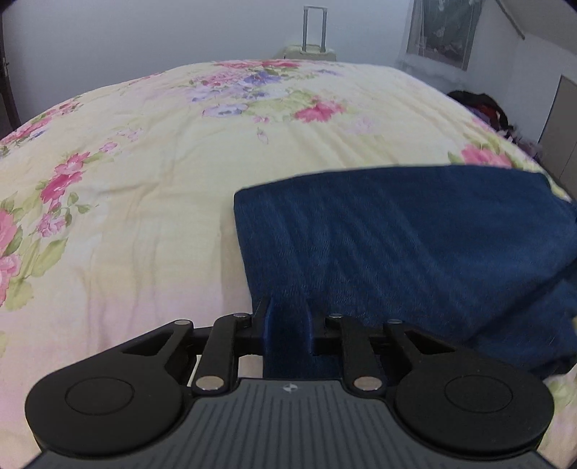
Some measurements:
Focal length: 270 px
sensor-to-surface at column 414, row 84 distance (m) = 0.66
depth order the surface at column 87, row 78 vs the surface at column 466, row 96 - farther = surface at column 466, row 96
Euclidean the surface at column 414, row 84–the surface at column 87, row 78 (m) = 2.13
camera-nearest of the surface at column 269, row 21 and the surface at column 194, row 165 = surface at column 194, row 165
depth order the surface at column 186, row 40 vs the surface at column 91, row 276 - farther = surface at column 186, row 40
